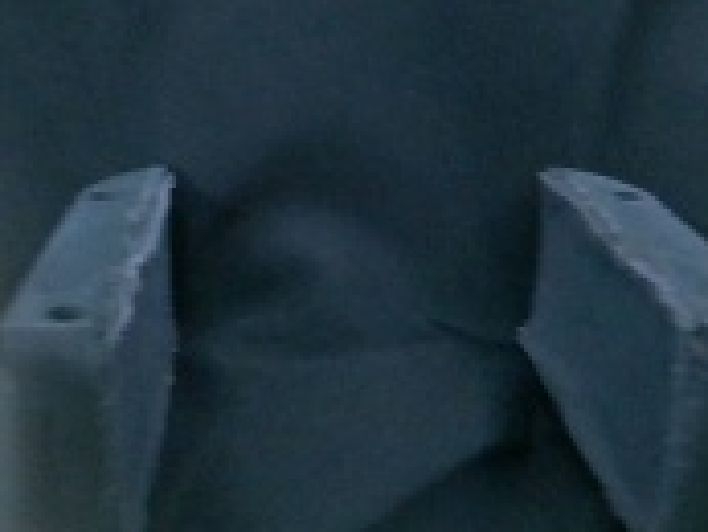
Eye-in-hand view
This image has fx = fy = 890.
How much distance separates the camera from point (701, 304)? Report lengths in mm.

Approx. 77mm.

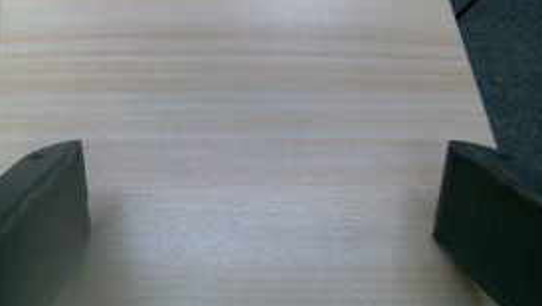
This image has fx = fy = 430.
How much distance separates the camera from point (448, 237)? Report lengths in mm.

Approx. 99mm.

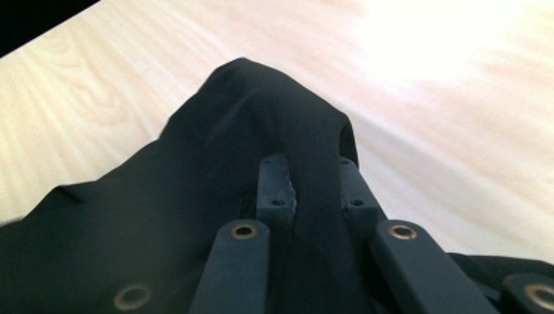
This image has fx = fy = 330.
How much distance separates the camera from point (467, 41)? Report lengths in mm.

Approx. 274mm.

